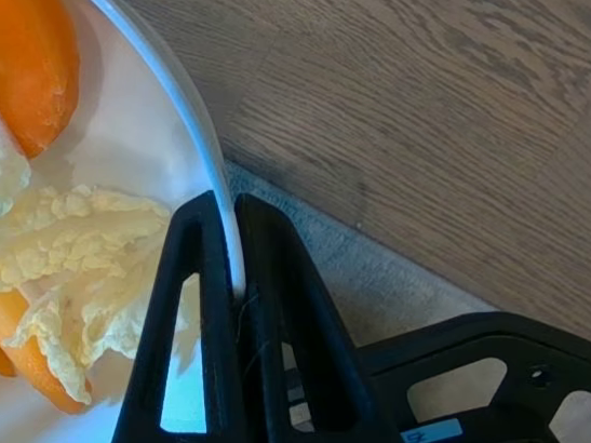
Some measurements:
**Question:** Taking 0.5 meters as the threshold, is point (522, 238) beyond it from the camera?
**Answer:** yes

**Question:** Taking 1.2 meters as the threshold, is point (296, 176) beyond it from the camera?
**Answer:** no

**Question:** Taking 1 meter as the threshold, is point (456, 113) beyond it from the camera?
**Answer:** no

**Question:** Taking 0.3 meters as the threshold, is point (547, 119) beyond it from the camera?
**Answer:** yes

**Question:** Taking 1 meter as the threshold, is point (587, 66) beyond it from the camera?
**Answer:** no

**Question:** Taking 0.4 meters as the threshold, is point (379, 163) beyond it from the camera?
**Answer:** yes

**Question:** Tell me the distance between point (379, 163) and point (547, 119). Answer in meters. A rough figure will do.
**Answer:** 0.17

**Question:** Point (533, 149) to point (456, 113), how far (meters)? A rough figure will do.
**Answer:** 0.09

